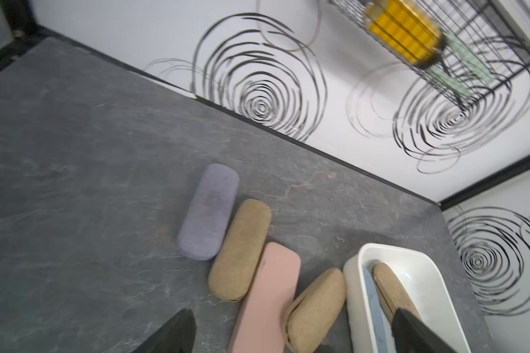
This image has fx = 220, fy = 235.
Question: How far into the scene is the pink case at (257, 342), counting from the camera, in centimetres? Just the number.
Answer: 28.2

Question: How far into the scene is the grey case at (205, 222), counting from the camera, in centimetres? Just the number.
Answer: 31.6

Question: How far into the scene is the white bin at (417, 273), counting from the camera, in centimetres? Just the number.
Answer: 49.6

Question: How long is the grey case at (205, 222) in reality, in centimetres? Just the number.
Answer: 15.3

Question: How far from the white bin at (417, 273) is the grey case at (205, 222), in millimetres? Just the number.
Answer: 470

